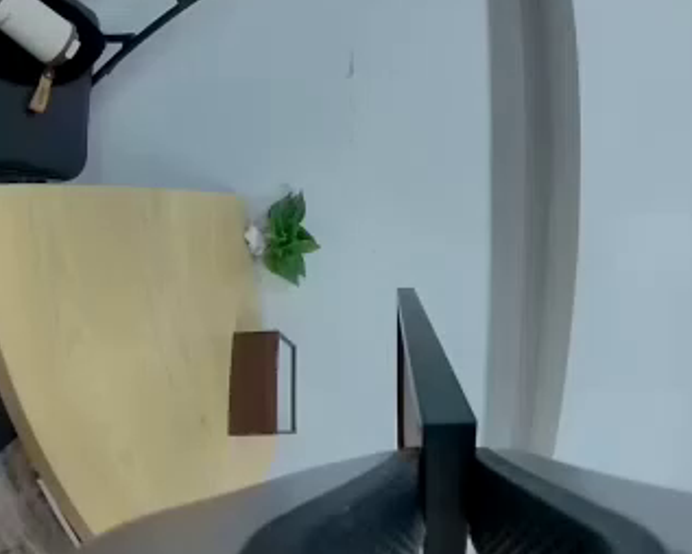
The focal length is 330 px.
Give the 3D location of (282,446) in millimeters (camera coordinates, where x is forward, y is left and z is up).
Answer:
(932, 204, -490)

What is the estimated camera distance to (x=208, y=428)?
55.8 cm

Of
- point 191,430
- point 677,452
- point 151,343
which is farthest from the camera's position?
point 677,452

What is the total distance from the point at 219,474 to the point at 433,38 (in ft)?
3.56

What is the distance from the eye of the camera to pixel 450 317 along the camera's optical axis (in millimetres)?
839

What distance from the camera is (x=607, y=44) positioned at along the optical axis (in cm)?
54.0

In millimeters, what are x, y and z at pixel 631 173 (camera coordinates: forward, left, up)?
(579, -668, 268)

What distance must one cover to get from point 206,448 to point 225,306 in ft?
0.89

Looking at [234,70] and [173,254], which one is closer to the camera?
[173,254]

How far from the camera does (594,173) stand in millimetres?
591

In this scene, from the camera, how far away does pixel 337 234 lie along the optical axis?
830 millimetres

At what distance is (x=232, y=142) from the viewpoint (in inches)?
32.19

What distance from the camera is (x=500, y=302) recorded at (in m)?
0.82

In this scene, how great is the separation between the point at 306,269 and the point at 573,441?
2.827 feet

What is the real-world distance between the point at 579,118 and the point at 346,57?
58.7cm

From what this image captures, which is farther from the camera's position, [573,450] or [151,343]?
[573,450]

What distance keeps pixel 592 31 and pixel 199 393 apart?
1.14m

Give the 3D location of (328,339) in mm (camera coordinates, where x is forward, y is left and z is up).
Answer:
(873, 48, -162)

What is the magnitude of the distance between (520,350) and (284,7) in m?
1.14

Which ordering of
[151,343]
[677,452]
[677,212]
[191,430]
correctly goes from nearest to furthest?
[151,343]
[191,430]
[677,212]
[677,452]

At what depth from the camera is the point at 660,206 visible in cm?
57.9

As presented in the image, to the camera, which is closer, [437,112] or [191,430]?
[191,430]

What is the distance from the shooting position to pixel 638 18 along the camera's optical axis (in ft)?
1.68
